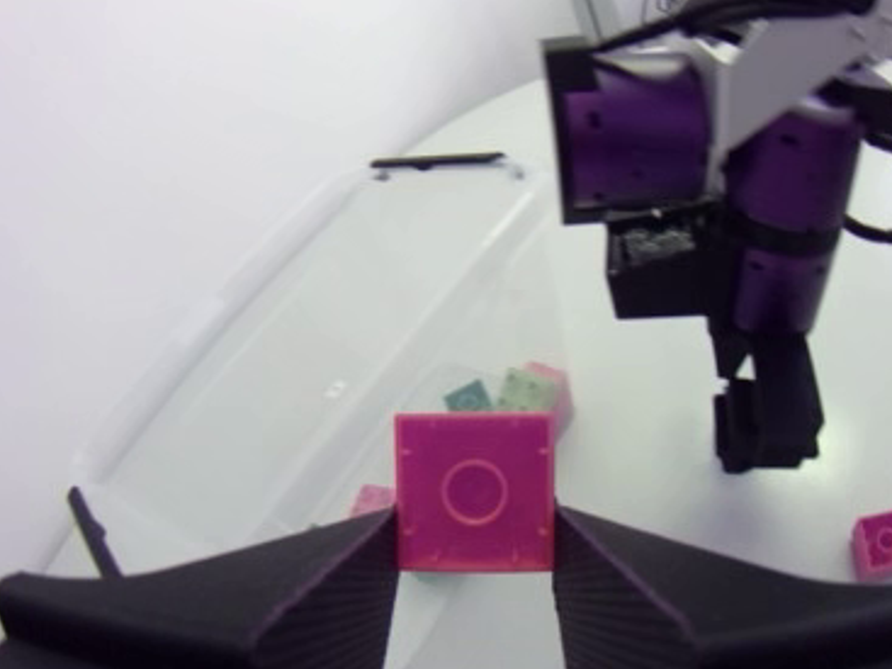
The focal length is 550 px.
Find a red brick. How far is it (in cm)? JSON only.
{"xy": [475, 492], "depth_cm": 10.2}
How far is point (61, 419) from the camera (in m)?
0.514
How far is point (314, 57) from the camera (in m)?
0.667
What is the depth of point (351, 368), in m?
0.400
